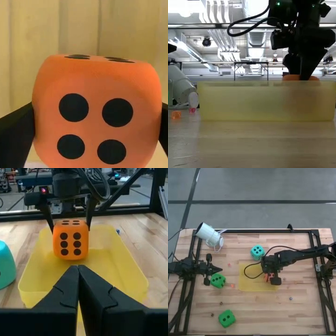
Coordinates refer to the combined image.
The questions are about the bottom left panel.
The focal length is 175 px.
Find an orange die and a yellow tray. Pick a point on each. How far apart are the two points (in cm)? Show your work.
Orange die: at (70, 239), depth ≈ 38.9 cm
Yellow tray: at (124, 271), depth ≈ 34.3 cm
Difference in the image plane ≈ 12.4 cm
Depth difference = 38.9 − 34.3 = 4.6 cm
Straight-line distance = √(difference in the image plane² + depth difference²) = √(12.4² + 4.6²) = 13.2 cm
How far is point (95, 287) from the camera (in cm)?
7.4
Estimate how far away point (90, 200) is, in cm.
38.0
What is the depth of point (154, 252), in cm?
44.0
